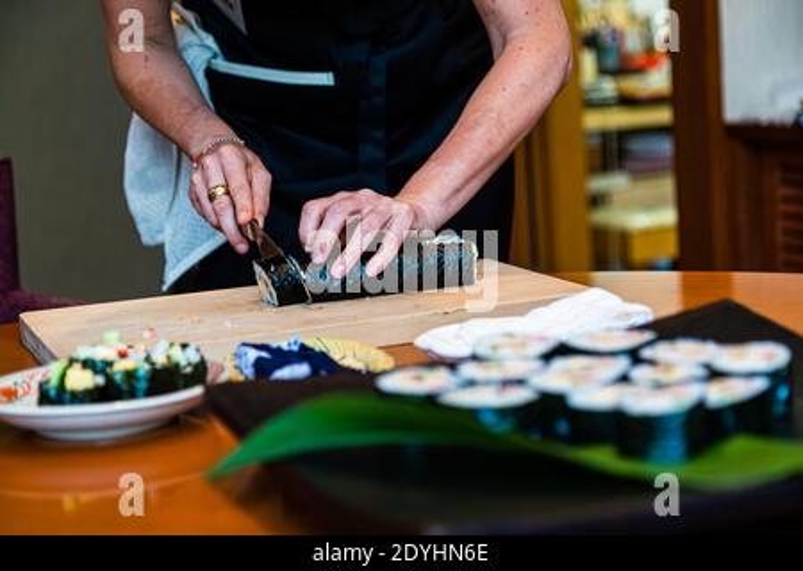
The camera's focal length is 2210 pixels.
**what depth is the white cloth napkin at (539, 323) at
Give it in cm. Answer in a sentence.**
The white cloth napkin at (539, 323) is at a depth of 158cm.

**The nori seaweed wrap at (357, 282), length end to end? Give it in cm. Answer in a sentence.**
The object referred to as the nori seaweed wrap at (357, 282) is roughly 18cm long.

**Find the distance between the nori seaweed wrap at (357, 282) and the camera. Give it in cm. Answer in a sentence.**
The camera depth at the nori seaweed wrap at (357, 282) is 180cm.

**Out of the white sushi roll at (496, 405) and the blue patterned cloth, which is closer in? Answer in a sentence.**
Comparing the white sushi roll at (496, 405) with the blue patterned cloth, the nearer to the camera is the white sushi roll.

